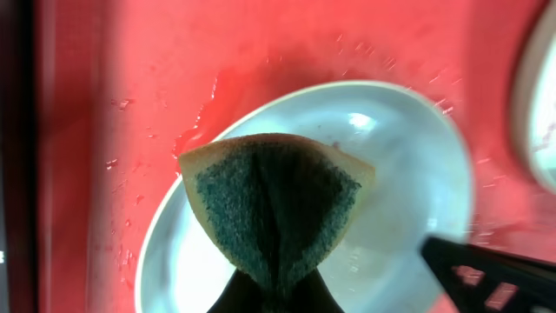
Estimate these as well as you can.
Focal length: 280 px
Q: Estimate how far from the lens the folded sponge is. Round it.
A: roughly 3 inches
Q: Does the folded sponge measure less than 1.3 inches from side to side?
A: no
